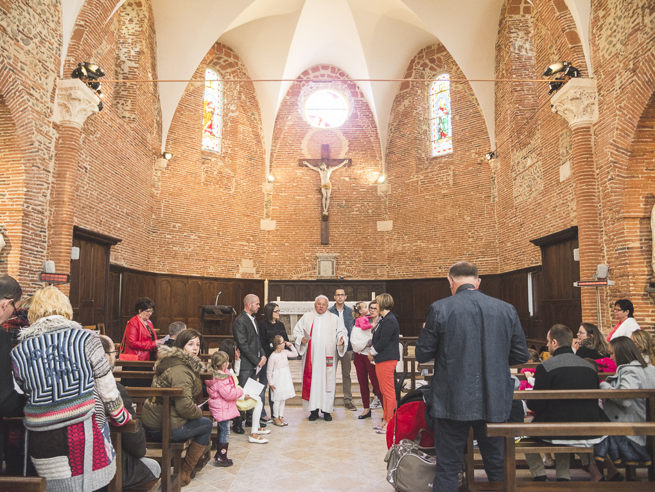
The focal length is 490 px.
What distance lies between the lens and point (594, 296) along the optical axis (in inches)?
325

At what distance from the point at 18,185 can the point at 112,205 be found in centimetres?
360

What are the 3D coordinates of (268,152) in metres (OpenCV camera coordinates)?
(-2.07, -3.25, 17.02)

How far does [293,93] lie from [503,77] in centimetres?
732

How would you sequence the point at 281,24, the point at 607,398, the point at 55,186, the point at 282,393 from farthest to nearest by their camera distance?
the point at 281,24 > the point at 55,186 > the point at 282,393 > the point at 607,398

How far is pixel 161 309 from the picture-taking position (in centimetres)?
1405

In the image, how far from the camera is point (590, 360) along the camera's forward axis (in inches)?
189

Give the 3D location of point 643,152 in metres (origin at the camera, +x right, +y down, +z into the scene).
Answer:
(5.05, -1.50, 7.79)

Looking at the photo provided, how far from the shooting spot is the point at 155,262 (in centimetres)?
1415

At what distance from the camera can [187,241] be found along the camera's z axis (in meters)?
14.8

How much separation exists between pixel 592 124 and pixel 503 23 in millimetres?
6119

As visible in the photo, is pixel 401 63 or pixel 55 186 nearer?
pixel 55 186

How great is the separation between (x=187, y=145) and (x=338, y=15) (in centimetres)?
618

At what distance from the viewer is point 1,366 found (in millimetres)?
2428

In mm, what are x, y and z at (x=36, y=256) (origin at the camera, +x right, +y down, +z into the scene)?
(-4940, 185, 8281)

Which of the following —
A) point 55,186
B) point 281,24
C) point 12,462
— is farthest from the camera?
point 281,24

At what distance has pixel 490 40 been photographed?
45.1ft

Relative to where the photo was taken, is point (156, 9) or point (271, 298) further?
point (271, 298)

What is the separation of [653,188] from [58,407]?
28.4 ft

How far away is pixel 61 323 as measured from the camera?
252 cm

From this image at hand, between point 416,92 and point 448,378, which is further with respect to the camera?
point 416,92

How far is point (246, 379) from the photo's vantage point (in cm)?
593

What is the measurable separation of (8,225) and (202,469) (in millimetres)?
5795
